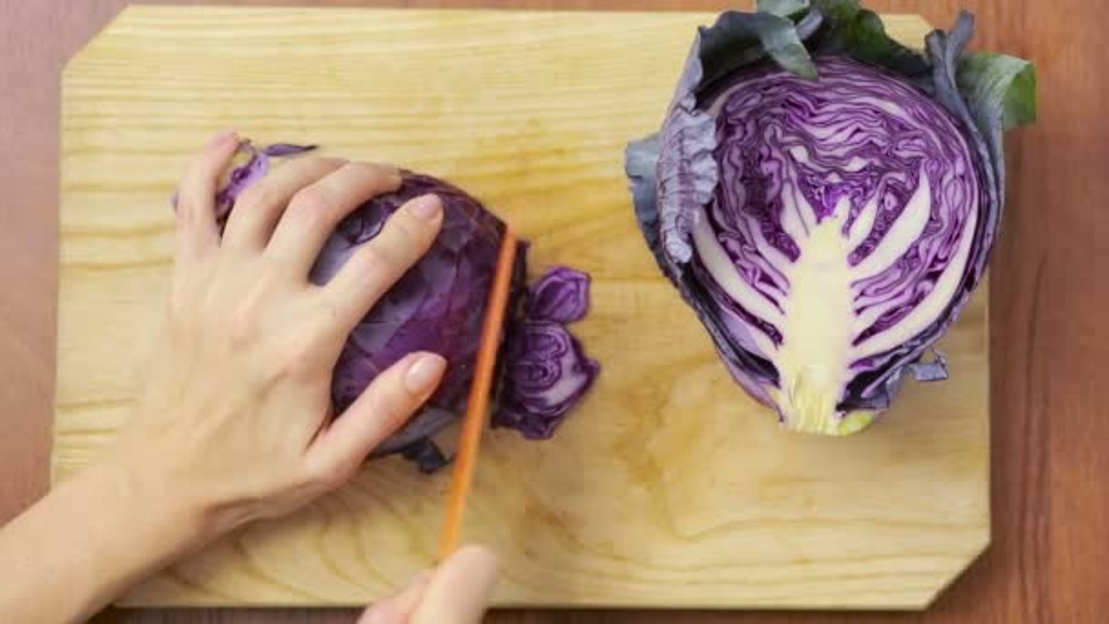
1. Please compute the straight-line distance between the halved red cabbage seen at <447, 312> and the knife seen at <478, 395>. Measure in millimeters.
40 mm
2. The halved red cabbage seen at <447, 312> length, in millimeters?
168 mm
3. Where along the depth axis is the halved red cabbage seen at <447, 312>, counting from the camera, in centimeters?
72.5 cm
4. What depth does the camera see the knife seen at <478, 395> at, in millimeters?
743 mm
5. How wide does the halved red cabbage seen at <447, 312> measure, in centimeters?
10.6 cm
